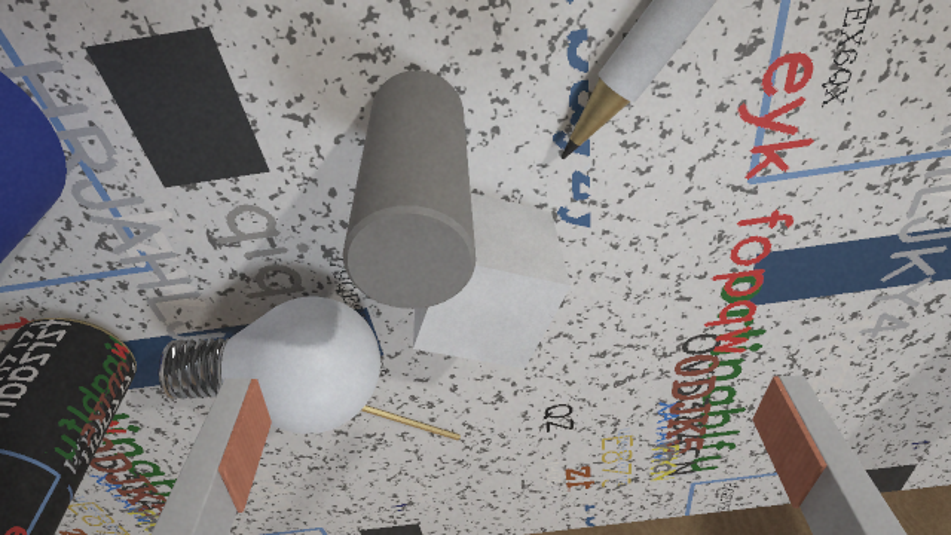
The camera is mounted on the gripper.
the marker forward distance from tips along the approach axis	11.3 centimeters
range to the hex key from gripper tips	22.3 centimeters
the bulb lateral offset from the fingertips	left by 7.9 centimeters
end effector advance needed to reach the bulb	7.8 centimeters
